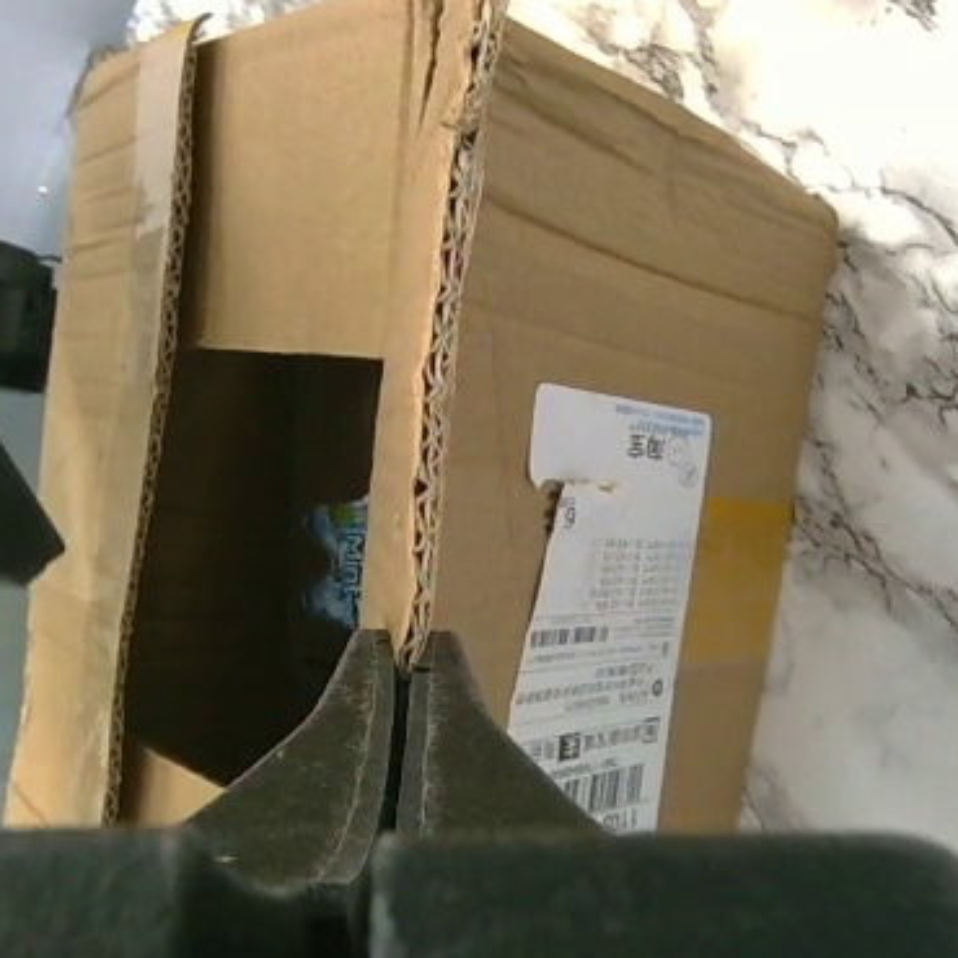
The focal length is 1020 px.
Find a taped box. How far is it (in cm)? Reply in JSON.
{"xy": [436, 337], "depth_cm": 15.1}
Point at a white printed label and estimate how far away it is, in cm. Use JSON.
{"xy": [591, 705], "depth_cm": 24.8}
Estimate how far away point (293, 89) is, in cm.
20.9
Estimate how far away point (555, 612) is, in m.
0.230
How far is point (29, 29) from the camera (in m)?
0.786
